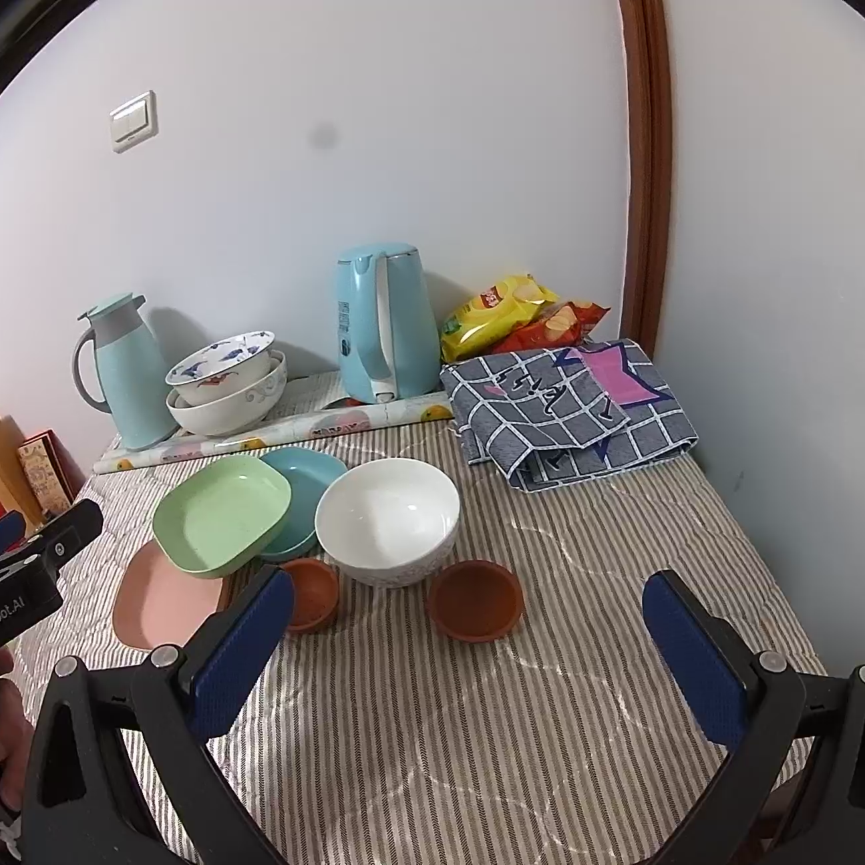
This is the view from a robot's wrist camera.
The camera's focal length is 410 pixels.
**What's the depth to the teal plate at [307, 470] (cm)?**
43.8 cm

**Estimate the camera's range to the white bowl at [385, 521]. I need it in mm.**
371 mm

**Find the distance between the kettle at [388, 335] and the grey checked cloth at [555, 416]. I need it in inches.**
8.7 in

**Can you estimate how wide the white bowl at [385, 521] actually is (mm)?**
120 mm

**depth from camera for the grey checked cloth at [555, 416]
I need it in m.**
0.454 m

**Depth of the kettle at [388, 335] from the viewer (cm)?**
47.4 cm

